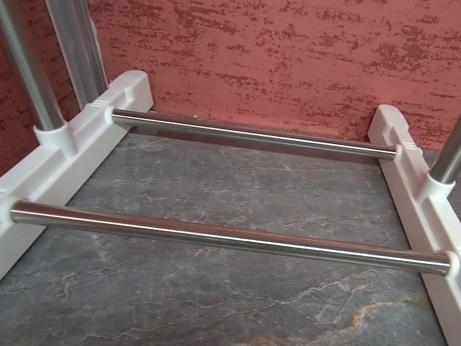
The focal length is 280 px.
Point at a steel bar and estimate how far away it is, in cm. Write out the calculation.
Pixel: (25, 212)
Endpoints: (10, 210), (450, 265)
Span in pixels = √((450 - 10)² + (265 - 210)²) = 443 px
Real span ≈ 33.7 cm
Distance from the camera = focal length · real span / span in pixels = 280 · 33.7 / 443 = 21.3 cm
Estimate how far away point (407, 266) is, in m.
0.22
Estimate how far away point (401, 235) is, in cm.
29.3
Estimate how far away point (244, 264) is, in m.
0.24
